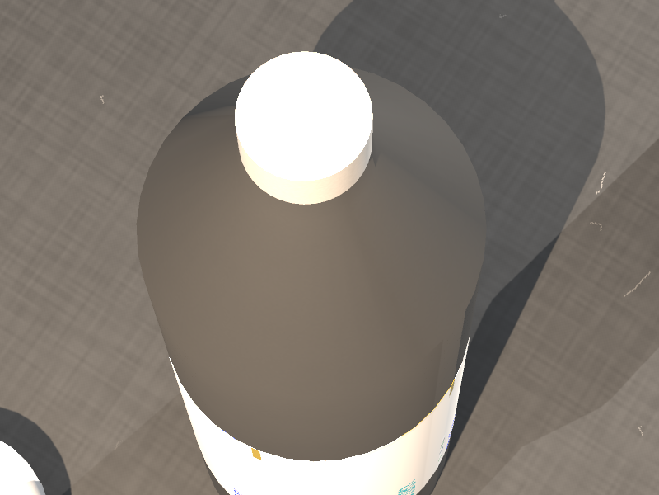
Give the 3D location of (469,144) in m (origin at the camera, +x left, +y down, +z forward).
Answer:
(-0.051, -0.038, 0.806)

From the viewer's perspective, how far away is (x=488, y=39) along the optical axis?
0.818 meters

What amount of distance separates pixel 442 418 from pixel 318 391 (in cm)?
12.0

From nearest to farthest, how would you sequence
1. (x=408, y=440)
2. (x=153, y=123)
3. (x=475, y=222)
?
(x=475, y=222), (x=408, y=440), (x=153, y=123)

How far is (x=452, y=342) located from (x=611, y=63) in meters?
0.277

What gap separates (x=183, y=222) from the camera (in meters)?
0.528

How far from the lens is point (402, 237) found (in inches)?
20.33

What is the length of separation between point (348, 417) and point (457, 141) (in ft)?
0.251

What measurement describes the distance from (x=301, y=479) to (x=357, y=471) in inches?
0.68

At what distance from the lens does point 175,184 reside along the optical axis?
535mm

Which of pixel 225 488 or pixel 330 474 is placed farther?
pixel 225 488

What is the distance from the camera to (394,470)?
0.657 m

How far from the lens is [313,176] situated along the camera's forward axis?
18.66 inches

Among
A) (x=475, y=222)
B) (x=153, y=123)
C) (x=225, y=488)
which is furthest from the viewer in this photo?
(x=153, y=123)

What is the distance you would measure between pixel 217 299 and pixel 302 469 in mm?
114

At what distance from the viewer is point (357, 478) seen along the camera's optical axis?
645 millimetres

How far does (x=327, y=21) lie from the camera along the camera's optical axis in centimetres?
82.1

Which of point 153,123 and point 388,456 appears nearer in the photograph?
point 388,456

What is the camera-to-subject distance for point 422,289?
0.530 metres

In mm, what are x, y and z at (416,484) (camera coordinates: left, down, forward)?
(-28, 76, 709)

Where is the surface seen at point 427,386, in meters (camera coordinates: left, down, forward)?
(-0.026, 0.037, 0.581)

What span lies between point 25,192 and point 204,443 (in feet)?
0.540
